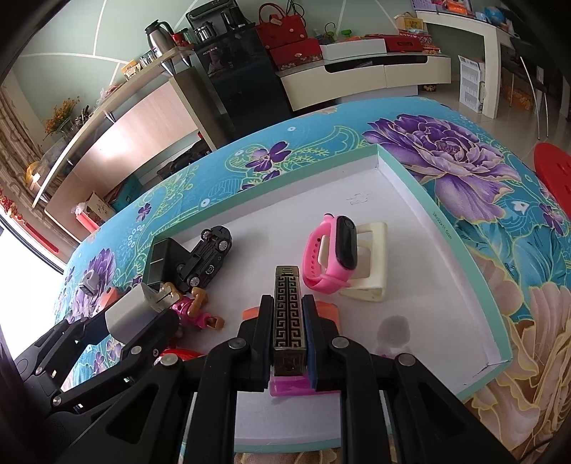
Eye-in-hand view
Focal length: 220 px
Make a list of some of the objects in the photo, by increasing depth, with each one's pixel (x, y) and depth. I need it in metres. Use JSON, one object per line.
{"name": "white tray", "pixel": [457, 329], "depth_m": 0.111}
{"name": "magenta plastic object", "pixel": [284, 386], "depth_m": 0.126}
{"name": "orange plastic object", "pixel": [330, 311], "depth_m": 0.133}
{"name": "pink smartwatch", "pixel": [341, 231], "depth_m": 0.138}
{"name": "pink toy figure", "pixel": [188, 308], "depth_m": 0.173}
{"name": "black toy car", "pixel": [168, 261], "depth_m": 0.199}

